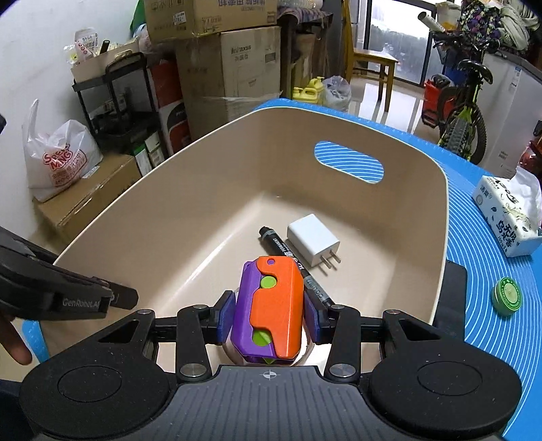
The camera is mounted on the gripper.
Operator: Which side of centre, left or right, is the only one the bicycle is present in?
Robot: Right.
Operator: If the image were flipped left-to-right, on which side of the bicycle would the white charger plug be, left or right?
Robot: Right.
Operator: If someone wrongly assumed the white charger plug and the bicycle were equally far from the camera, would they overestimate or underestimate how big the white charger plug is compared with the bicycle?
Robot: Overestimate.
